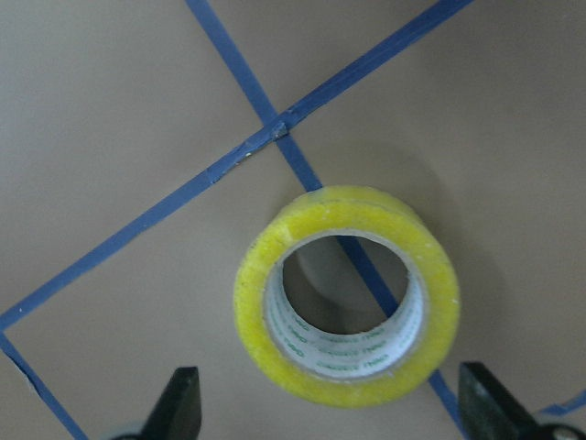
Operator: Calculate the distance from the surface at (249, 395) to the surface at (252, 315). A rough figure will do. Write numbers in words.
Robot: Nine centimetres.
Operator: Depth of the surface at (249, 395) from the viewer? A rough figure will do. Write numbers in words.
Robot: Twenty-nine centimetres.
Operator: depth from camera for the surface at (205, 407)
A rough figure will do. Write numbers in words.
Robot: Twenty-nine centimetres.
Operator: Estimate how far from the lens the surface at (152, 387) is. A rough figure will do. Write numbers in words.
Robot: Twenty-nine centimetres.
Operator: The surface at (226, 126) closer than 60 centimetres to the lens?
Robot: Yes.
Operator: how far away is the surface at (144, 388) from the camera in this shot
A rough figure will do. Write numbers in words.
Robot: Twenty-nine centimetres.
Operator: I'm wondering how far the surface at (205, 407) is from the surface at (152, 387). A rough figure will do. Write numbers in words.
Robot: Four centimetres.
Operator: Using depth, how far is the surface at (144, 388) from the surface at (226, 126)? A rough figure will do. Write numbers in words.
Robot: Nineteen centimetres.
